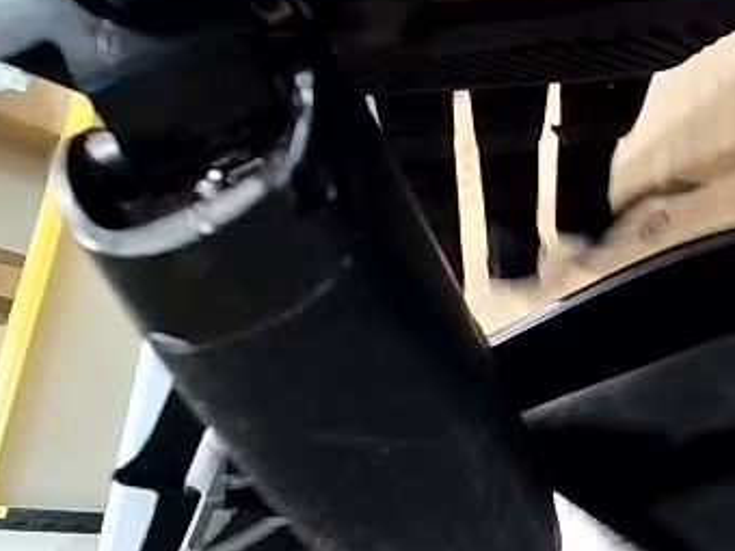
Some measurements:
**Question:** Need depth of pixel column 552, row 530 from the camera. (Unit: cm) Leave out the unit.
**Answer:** 10.3

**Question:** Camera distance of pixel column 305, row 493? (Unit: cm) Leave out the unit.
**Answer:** 8.0

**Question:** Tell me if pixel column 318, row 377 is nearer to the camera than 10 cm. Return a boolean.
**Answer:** True

